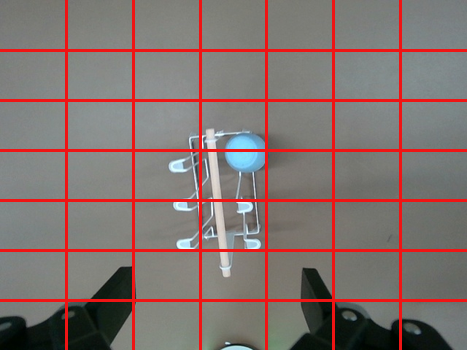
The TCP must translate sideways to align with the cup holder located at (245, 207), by 2.6 centimeters right.
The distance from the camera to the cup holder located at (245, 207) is 47.3 centimeters.
